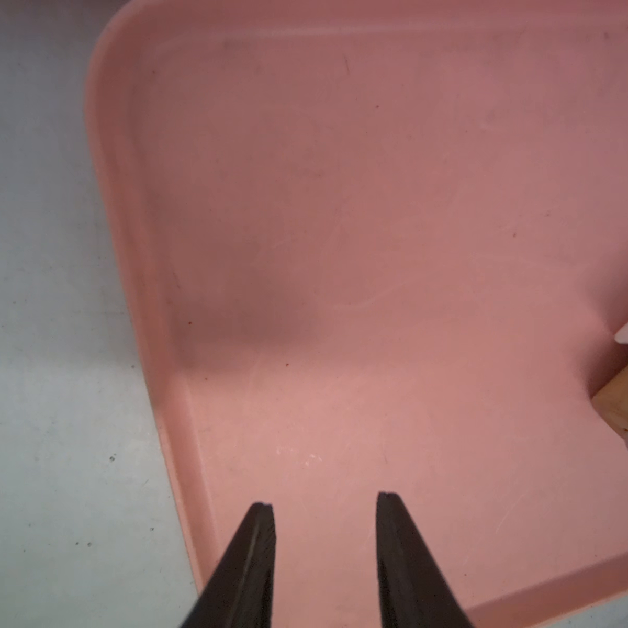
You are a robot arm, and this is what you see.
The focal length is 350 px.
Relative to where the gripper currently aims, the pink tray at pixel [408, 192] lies 4.1 cm right and 6.6 cm up.
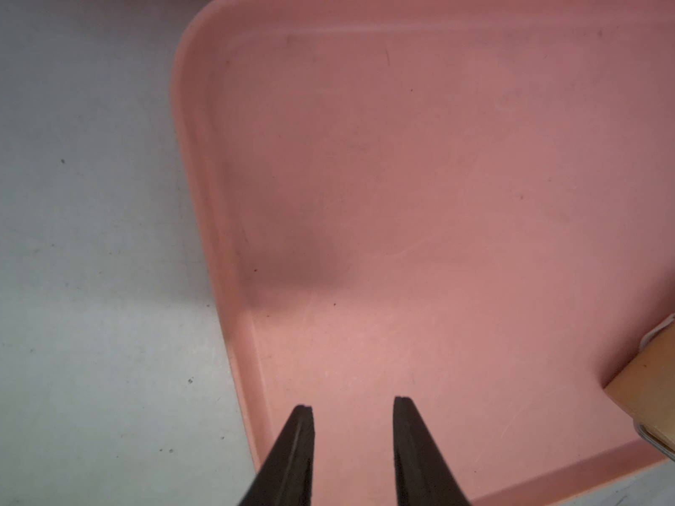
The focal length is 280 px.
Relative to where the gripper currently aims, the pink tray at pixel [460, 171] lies 5.9 cm right and 6.0 cm up.
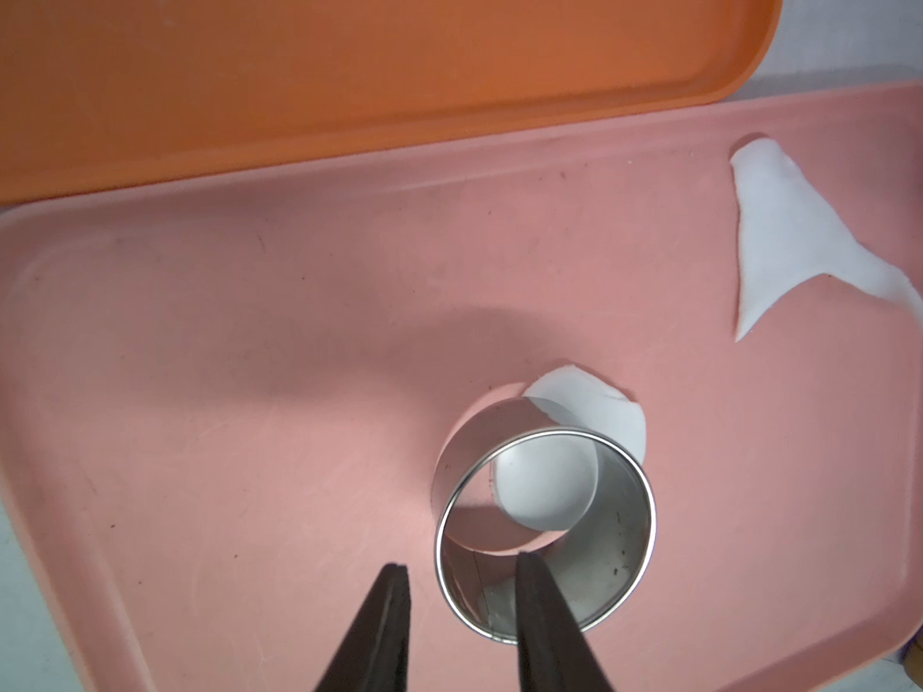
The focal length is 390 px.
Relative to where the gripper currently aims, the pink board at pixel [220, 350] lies 6.9 cm left and 3.0 cm up.
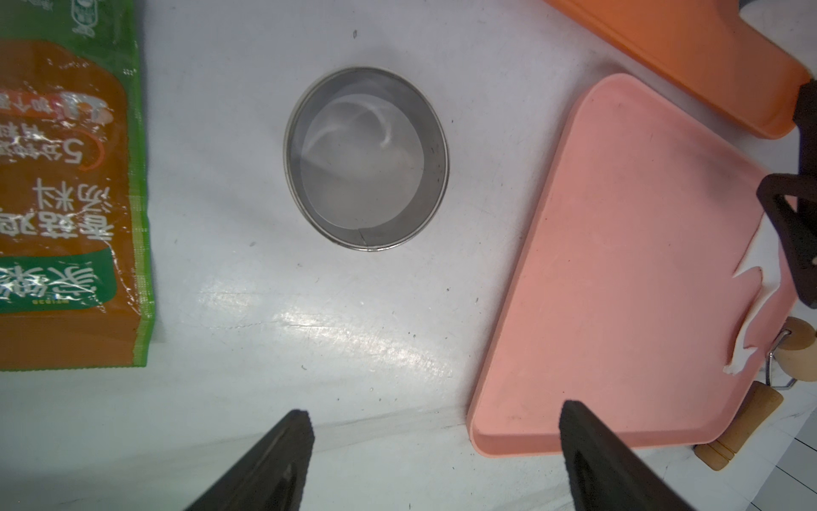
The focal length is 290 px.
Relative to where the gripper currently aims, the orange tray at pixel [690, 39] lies 19.1 cm right and 12.3 cm up.
